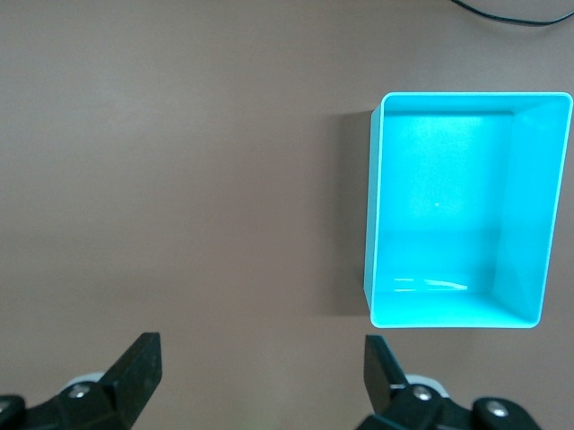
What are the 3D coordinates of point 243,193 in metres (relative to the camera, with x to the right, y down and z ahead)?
(-0.073, -0.038, 0.559)

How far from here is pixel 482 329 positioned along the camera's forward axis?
23.57 inches

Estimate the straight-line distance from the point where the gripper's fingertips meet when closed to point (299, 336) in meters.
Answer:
0.467

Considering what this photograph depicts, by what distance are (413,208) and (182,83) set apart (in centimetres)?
41.2

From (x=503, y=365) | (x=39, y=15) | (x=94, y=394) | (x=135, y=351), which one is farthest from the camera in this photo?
(x=503, y=365)

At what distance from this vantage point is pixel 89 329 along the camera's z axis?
0.608 meters

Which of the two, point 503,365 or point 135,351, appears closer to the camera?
point 135,351

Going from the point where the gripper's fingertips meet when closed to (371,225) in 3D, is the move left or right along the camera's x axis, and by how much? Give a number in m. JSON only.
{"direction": "right", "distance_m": 0.131}

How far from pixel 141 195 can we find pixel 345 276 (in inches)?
14.25

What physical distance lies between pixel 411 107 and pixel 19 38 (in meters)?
0.596

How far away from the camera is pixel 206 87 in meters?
0.530

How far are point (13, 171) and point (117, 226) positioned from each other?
7.33 inches

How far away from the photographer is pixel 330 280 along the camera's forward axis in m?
0.585

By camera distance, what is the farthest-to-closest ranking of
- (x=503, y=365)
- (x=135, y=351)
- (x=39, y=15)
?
(x=503, y=365) > (x=39, y=15) > (x=135, y=351)

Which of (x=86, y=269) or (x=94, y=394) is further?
(x=86, y=269)

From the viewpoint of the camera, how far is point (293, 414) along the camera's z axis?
0.636 meters

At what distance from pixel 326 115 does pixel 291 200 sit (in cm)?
14.3

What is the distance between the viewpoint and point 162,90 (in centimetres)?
53.1

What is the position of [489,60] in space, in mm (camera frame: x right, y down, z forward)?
(301, -235, 517)

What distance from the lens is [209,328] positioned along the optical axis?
0.605 metres

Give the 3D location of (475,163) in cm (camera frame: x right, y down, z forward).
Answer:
(29.5, -8.4, 54.5)

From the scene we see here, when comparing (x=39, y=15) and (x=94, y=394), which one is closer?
(x=94, y=394)

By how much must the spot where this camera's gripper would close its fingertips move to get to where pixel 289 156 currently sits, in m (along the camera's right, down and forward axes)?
(0.011, -0.155, 0.384)

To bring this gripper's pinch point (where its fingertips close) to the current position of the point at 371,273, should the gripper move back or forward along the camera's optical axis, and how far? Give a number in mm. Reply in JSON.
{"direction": "forward", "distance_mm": 330}

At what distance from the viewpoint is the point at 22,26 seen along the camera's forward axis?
517mm

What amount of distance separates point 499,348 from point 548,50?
48.8 cm

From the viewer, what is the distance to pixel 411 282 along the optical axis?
23.00 inches
